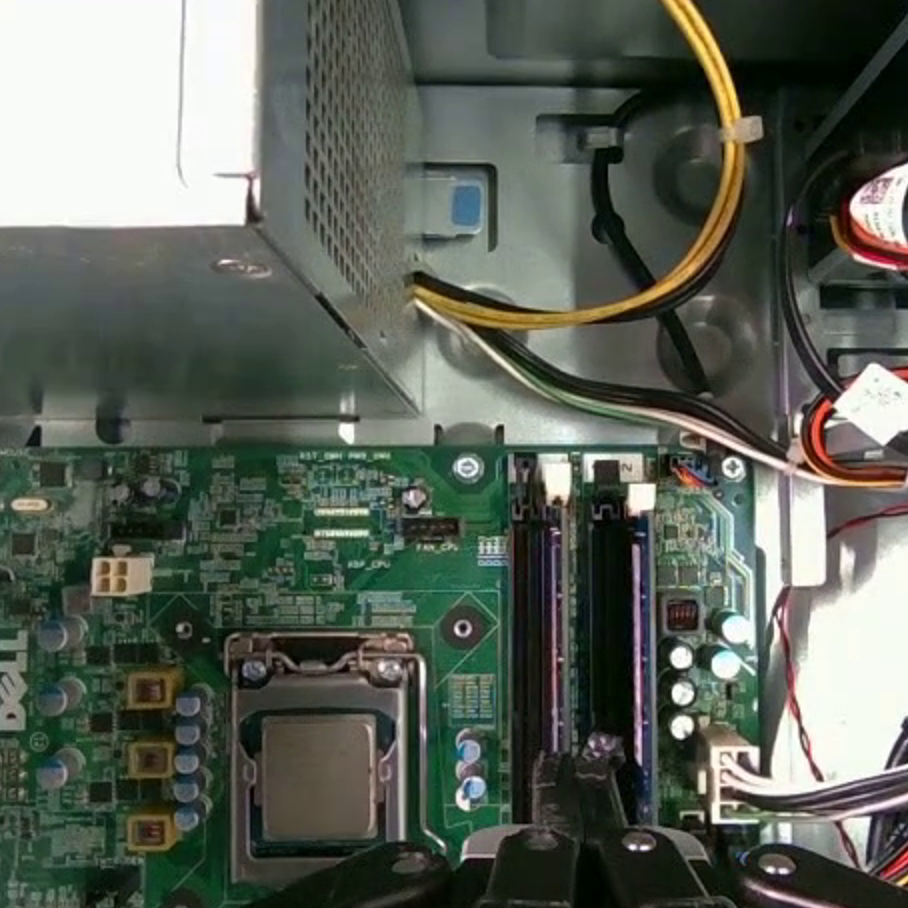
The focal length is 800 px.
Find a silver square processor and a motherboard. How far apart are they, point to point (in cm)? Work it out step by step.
Silver square processor: at (317, 757), depth ≈ 20.6 cm
Motherboard: at (193, 677), depth ≈ 21.2 cm
Difference in the image plane ≈ 4.0 cm
Depth difference = 21.2 − 20.6 = 0.6 cm
Straight-line distance = √(difference in the image plane² + depth difference²) = √(4.0² + 0.6²) = 4.0 cm
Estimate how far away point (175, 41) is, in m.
0.076
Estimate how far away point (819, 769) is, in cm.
22.6
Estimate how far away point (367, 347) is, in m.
0.138
